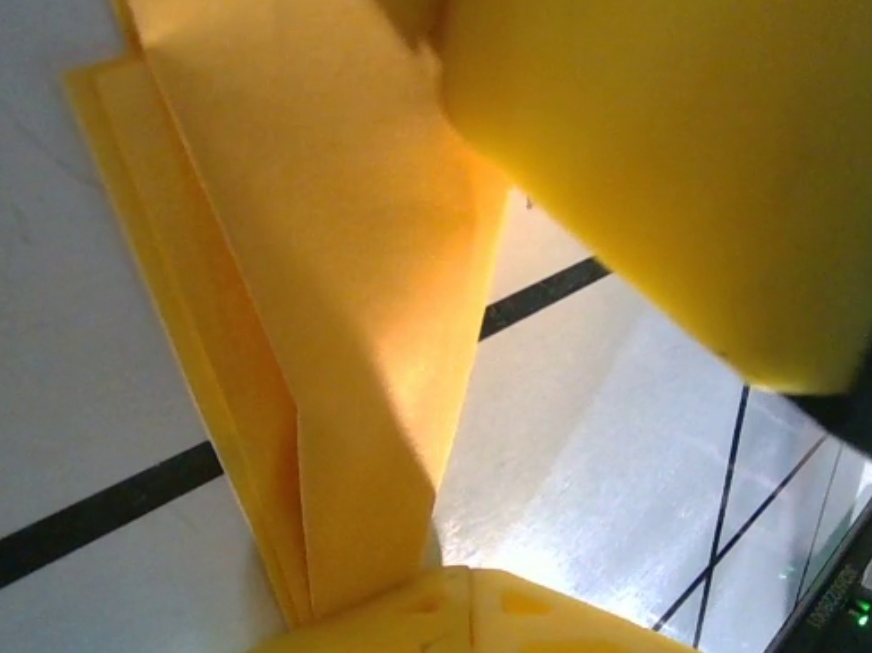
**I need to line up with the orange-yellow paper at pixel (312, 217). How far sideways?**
1.3 cm to the left

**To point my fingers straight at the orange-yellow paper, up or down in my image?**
Up

